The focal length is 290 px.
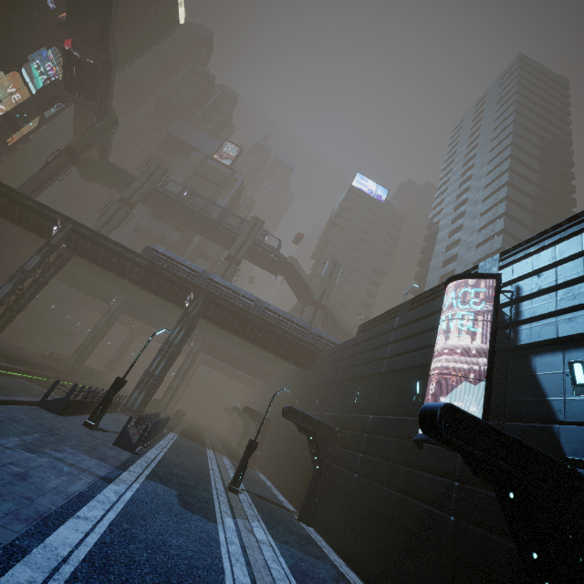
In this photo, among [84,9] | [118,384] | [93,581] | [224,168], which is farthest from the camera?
[224,168]

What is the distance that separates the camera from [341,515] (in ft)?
44.8

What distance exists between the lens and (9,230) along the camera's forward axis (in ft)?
120

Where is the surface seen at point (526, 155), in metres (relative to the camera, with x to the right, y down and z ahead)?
(34.70, -20.15, 43.12)

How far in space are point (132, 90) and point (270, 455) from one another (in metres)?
93.5

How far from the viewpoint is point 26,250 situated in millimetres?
40406

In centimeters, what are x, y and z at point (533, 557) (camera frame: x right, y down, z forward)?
(466, 512, 564)

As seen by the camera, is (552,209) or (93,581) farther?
(552,209)

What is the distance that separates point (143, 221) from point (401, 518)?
5482 cm

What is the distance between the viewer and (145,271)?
89.6 ft

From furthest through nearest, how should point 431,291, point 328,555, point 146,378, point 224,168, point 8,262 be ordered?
point 224,168 > point 8,262 > point 146,378 > point 431,291 > point 328,555

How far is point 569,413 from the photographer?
7.27 metres

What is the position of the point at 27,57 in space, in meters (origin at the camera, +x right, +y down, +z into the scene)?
(-34.77, -30.81, 38.44)

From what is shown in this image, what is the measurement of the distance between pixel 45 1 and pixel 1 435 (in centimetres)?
5971

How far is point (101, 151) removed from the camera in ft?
138

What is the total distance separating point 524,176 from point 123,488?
178 ft

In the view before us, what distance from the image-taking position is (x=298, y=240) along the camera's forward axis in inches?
2657

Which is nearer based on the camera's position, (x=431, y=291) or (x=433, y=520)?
(x=433, y=520)

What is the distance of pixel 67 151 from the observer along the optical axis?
34906 mm

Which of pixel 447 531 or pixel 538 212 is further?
pixel 538 212

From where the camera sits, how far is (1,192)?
2597 centimetres

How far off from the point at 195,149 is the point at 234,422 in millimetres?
61008

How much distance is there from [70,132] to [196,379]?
67153 millimetres
